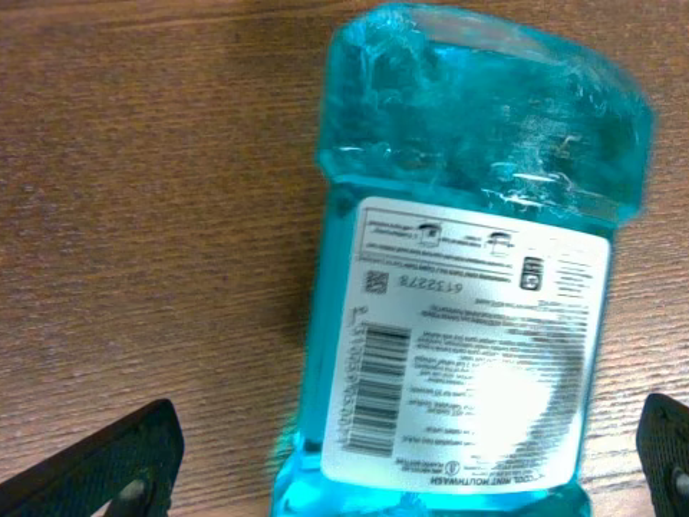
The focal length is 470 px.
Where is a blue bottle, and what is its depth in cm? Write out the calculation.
Pixel: (490, 124)
Edge pixels: (321, 256), (604, 292)
Size in pixels = sqrt((604 - 321)^2 + (292 - 256)^2) = 285 px
Real size ≈ 6.1 cm
Distance from the camera = focal length * real size / size in pixels = 470 * 6.1 / 285 = 10.1 cm
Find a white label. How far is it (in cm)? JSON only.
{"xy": [474, 296], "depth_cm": 9.2}
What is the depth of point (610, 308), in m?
0.14
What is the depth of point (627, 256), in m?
0.14
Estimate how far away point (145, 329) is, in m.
0.12
